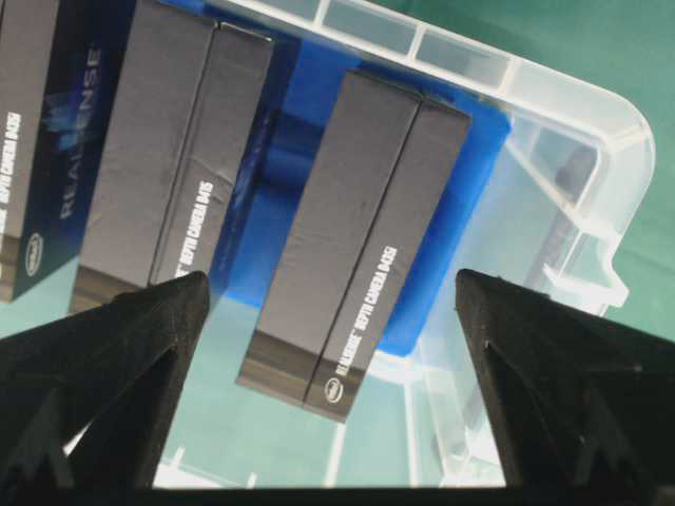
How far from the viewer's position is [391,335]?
0.392 m

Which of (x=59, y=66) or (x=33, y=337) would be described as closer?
(x=33, y=337)

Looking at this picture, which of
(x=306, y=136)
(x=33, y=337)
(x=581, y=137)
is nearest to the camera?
(x=33, y=337)

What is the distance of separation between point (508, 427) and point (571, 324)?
2.6 cm

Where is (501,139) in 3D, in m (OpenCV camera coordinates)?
(0.085, -0.062, 0.347)

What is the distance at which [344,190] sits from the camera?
0.281 m

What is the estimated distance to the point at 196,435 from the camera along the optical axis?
0.313m

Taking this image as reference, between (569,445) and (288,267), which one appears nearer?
(569,445)

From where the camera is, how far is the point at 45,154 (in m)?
0.298

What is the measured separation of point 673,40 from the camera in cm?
34.7

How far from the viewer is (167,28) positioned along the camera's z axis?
26.7 cm

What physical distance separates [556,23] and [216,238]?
0.207 metres

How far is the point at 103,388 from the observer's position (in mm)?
106

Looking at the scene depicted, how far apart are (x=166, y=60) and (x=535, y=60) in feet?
0.635

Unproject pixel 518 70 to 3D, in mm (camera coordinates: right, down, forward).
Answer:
(58, -60, 215)

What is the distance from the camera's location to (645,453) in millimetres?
79

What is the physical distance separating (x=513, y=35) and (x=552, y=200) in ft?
0.445

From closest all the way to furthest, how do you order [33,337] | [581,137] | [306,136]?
[33,337], [581,137], [306,136]

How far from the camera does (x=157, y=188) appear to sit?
0.287m

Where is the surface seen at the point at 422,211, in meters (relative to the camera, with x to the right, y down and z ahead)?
(0.036, -0.021, 0.280)

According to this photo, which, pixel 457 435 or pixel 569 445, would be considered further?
pixel 457 435

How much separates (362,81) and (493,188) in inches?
4.35

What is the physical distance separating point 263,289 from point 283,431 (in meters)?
0.095
